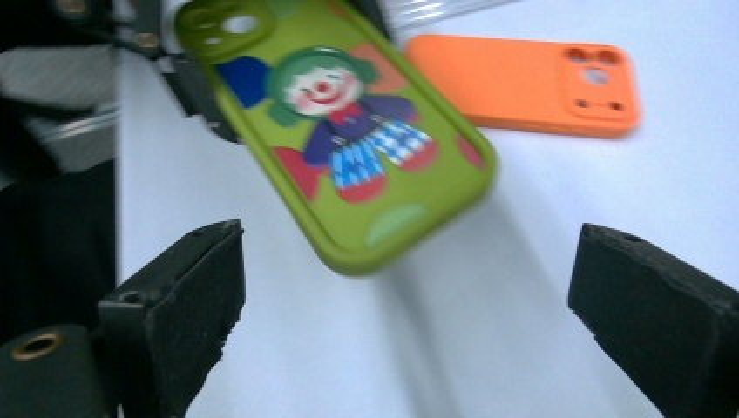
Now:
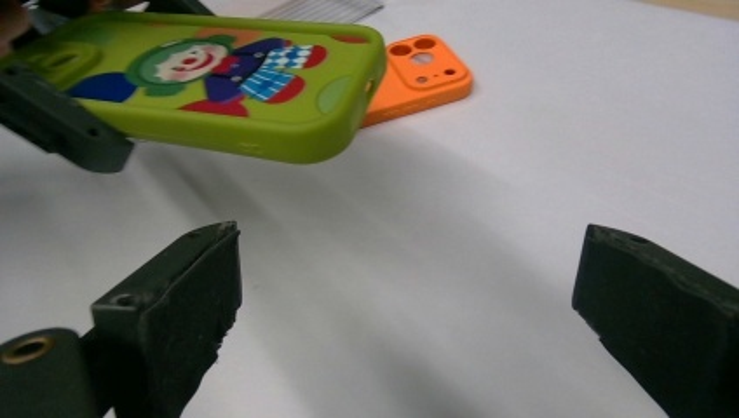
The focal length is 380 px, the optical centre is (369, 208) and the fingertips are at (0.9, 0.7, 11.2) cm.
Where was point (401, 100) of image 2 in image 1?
[550, 118]
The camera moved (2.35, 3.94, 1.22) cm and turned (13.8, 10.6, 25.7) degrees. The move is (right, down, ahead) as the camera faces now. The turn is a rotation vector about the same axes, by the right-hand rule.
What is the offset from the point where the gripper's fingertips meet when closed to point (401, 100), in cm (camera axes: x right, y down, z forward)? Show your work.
In image 1: (550, 118)
Lens distortion: small
Without the rotation = (550, 118) rotated by (-13.8, -10.6, -25.7) degrees = (435, 163)
Parallax in y = 163 - 100 = 63 px
Pixels from centre = 163 - 208 = -45 px
Depth = (focal length · move down - pixels from centre · move ahead) / parallax = (380 · 3.94 - (-45) · 1.22) / 63 = (1497.2 - (-54.9)) / 63 = 1552.1 / 63 = 24.6 cm
Right of the camera = (x - centre x) · depth / focal length = (401 - 369) · 24.6 / 380 = 2.1 cm
Down from the camera = (y - centre y) · depth / focal length = (100 - 208) · 24.6 / 380 = -7.0 cm
Offset = (right, down, depth) - fingertips = (2.1, -7.0, 24.6) - (0.9, 0.7, 11.2) = (1.2, -7.7, 13.4) cm
Between the fingers? no
